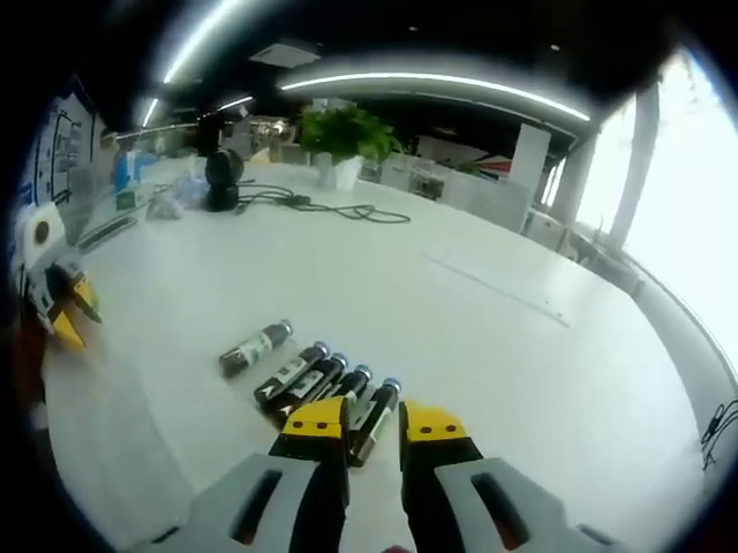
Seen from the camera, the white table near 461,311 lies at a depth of 0.291m.
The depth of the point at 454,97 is 3.503m.
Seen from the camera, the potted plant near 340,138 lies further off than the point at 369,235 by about 0.202m.
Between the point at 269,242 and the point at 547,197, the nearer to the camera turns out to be the point at 269,242.
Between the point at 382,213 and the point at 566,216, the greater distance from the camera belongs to the point at 566,216.
